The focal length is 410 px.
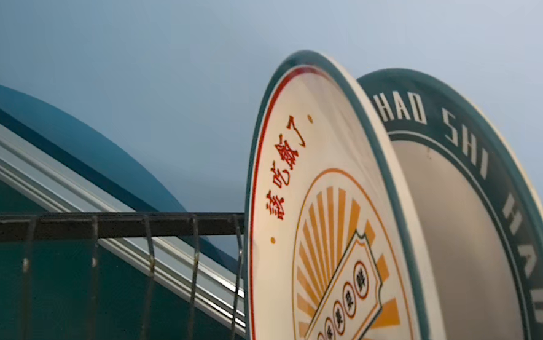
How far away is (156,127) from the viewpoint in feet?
1.457

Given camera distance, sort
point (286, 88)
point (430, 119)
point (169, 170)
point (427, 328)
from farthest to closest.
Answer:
point (169, 170), point (286, 88), point (430, 119), point (427, 328)

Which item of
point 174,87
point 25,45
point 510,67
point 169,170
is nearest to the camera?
point 510,67

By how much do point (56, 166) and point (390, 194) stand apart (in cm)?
47.3

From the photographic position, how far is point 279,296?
18.3cm

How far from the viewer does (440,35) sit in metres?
0.255

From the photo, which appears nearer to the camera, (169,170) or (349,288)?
(349,288)

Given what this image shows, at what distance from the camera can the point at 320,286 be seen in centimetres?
15.0

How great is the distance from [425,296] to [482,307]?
0.146 ft

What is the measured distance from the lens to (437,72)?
0.872 feet

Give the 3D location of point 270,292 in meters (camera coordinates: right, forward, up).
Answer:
(0.002, 0.190, -0.050)

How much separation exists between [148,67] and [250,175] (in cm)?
25.8

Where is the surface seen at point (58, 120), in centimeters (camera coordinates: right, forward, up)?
(-21.1, 51.9, 5.0)

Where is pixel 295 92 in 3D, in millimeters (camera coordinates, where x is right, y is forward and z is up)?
(9, 143, 25)

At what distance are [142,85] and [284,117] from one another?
30.2 centimetres

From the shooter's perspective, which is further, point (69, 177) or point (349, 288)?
point (69, 177)

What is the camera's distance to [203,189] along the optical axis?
1.466ft

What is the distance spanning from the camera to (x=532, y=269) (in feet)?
0.277

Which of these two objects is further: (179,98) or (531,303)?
(179,98)

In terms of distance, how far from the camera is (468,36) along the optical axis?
9.61 inches

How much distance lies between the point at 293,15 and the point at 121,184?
28.9 cm

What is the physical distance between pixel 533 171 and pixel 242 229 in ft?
0.655

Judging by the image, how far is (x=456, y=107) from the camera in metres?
0.103
